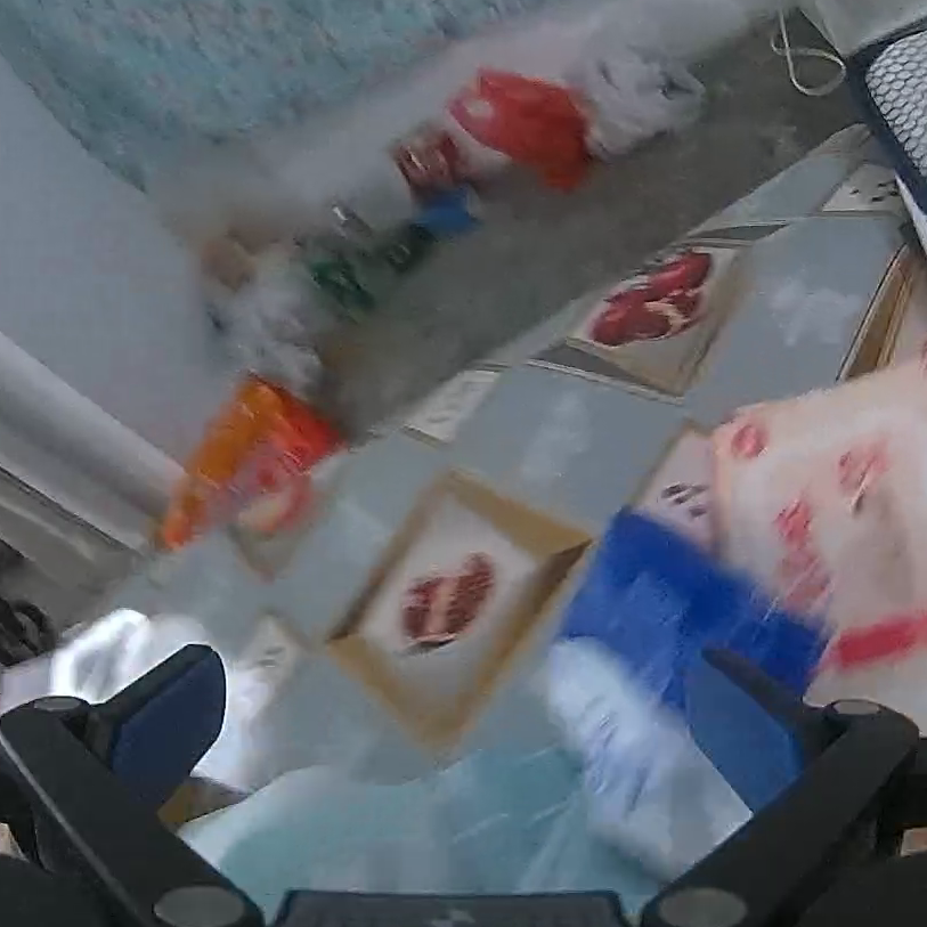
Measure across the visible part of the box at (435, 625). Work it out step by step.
Real span ~ 12.6 cm
Endpoints: (384, 703), (517, 503)
Span in pixels = sqrt((517 - 384)**2 + (703 - 503)**2) = 240 px
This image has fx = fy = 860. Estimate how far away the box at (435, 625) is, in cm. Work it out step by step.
Depth = focal length * real span / span in pixels = 860 * 12.6 / 240 = 45.1 cm
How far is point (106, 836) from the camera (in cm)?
6.5
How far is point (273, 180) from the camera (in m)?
1.810
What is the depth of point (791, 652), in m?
0.229
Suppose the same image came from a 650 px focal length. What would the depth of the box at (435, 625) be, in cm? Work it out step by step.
Depth = focal length * real span / span in pixels = 650 * 12.6 / 240 = 34.1 cm
